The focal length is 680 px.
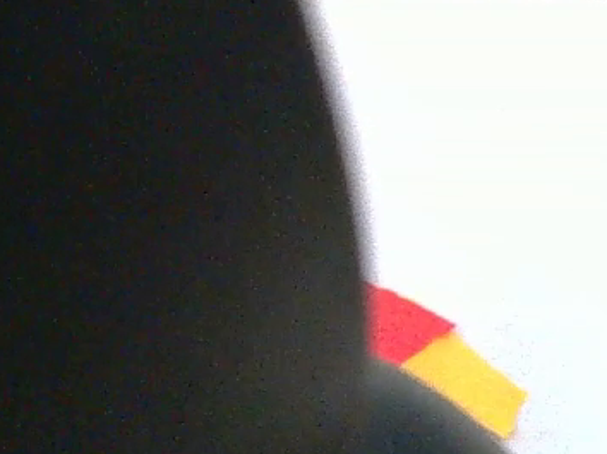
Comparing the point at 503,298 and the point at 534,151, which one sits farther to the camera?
the point at 534,151

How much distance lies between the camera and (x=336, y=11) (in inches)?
18.59

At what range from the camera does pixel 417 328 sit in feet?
1.014

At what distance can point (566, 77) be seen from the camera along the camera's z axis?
0.421 meters

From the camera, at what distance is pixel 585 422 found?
11.23 inches

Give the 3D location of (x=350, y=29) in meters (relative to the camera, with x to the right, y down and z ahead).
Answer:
(0.029, -0.128, 0.458)

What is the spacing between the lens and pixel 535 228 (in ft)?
1.148

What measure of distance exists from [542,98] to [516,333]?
161 millimetres

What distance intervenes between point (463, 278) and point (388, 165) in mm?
82

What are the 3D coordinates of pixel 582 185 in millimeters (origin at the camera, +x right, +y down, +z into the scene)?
(141, -20, 367)

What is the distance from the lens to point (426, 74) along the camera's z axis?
1.404 feet

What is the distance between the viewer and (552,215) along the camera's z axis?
355mm

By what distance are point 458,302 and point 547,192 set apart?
0.085 metres

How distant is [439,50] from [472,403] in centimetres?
24.0

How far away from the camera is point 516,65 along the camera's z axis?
430 millimetres

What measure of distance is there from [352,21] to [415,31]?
0.042 m

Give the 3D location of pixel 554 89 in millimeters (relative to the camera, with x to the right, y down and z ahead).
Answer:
(143, -78, 415)

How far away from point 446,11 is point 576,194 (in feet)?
0.550

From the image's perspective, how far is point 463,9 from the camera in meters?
0.467
